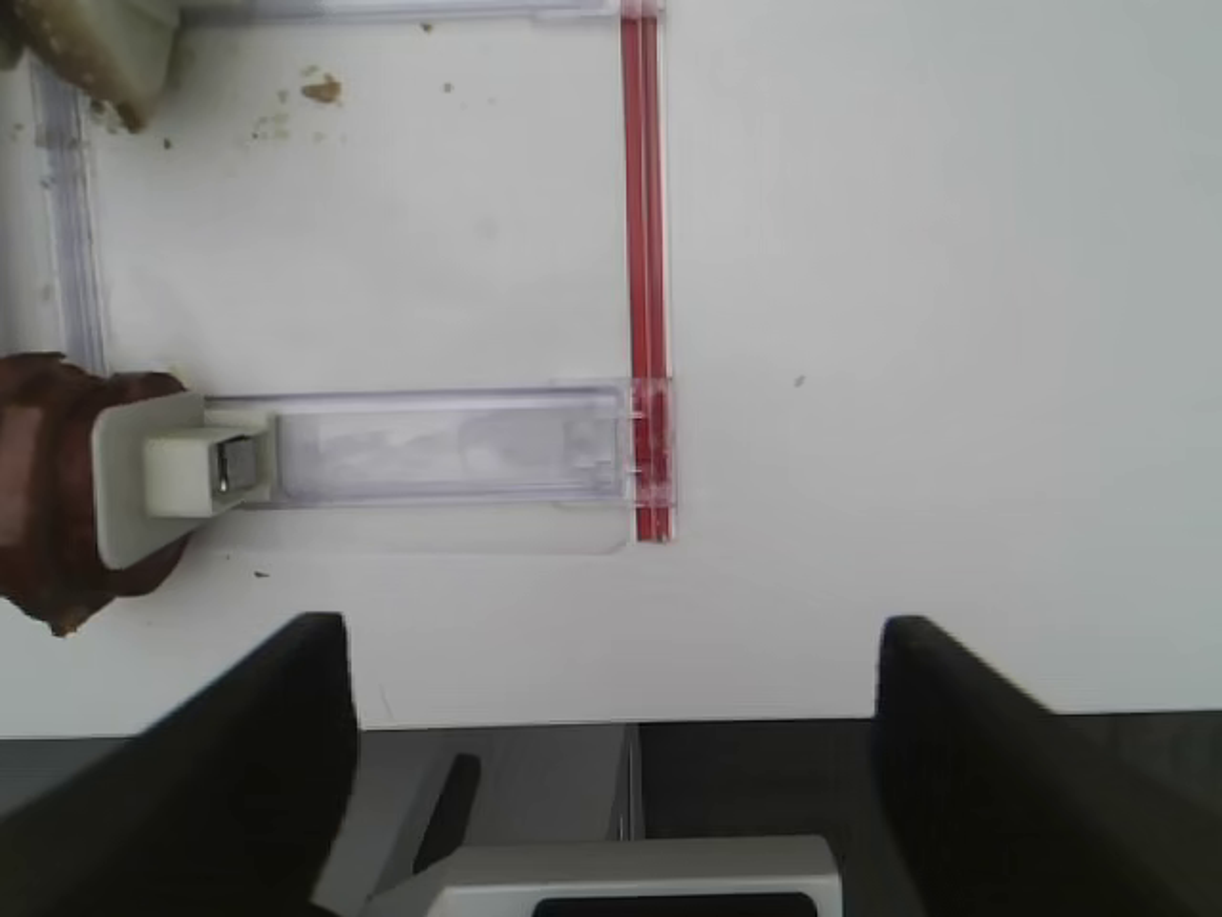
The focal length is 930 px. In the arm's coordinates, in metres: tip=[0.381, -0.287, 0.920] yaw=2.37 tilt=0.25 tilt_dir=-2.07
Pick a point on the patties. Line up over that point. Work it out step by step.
Patties: at (48, 497)
Where the gripper would land: (648, 468)
Offset right in the image: about -0.138 m
Offset up in the image: about 0.003 m
Image right, in the arm's axes = (cos(yaw), sin(yaw)) = (cos(2.37), sin(2.37)) = (-0.717, 0.697)
Image up, in the arm's axes = (-sin(yaw), cos(yaw)) = (-0.697, -0.717)
Move = offset right * image right + offset up * image up = -0.138 * (-0.717, 0.697) + 0.003 * (-0.697, -0.717) = (0.097, -0.098) m
Target = tip + move = (0.381, -0.287) + (0.097, -0.098) = (0.478, -0.385) m
Length of the move = sqrt(0.097^2 + (-0.098)^2) = 0.138 m
Lined up before the move (within 0.02 m)? 0.138 >= 0.02, so no
